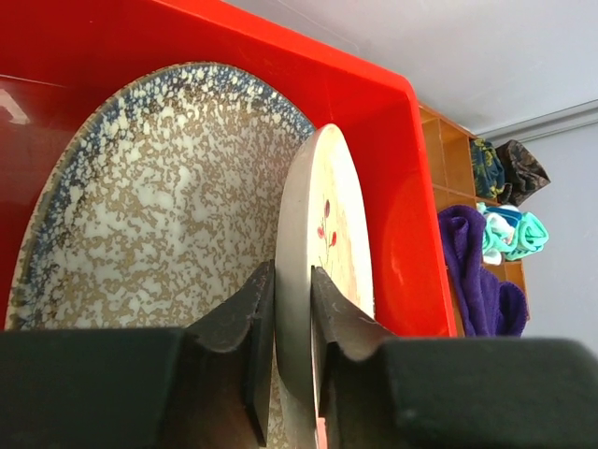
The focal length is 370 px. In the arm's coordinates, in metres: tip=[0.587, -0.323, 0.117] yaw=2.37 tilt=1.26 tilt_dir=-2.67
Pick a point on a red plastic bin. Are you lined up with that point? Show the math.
Red plastic bin: pixel (69, 53)
Spot straight below the gripper: (223, 283)
Offset right in the image: about -0.081 m
Offset up in the image: about 0.095 m
Image right, in the arm's axes = (cos(yaw), sin(yaw)) = (cos(2.37), sin(2.37)) = (-0.717, 0.697)
Image up, in the arm's axes = (-sin(yaw), cos(yaw)) = (-0.697, -0.717)
Move = offset right * image right + offset up * image up = -0.081 * (-0.717, 0.697) + 0.095 * (-0.697, -0.717) = (-0.008, -0.125) m
Goal = tip + move = (0.587, -0.323) + (-0.008, -0.125) = (0.579, -0.448) m
Length of the move = sqrt((-0.008)^2 + (-0.125)^2) = 0.125 m
Lined up (within 0.02 m)? 0.125 >= 0.02, so no
